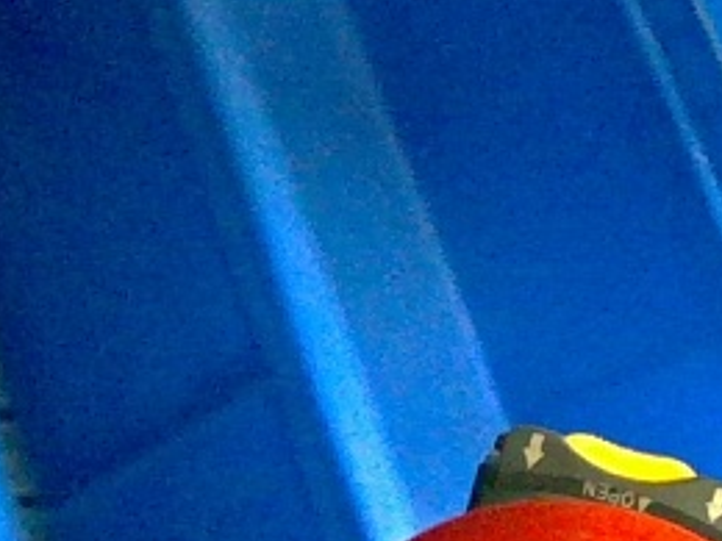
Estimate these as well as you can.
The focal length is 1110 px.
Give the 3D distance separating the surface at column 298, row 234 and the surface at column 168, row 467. Around 8.1 cm, point to point.
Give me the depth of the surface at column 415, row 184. The depth is 68.8 cm.
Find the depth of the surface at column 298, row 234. It's about 30.8 cm away.
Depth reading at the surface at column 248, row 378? Roughly 30.4 cm.
